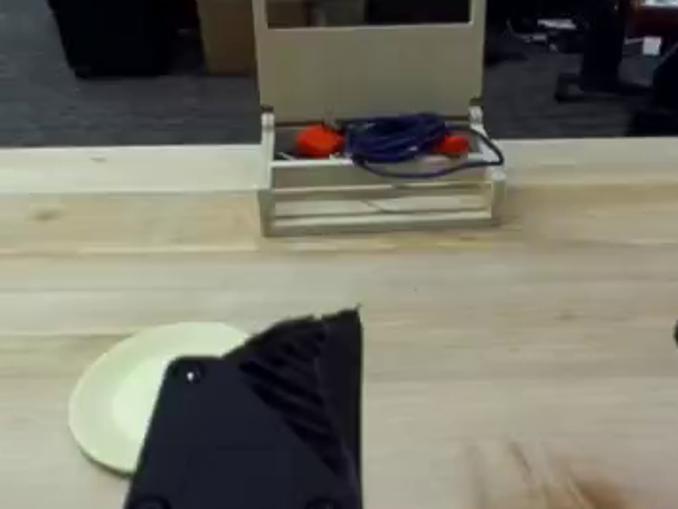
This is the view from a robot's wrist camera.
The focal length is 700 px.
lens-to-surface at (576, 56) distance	10.7 ft.
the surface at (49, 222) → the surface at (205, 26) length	9.0 ft.
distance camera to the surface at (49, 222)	1.8 ft.
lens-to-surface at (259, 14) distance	1.9 ft.
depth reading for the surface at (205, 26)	10.2 ft.
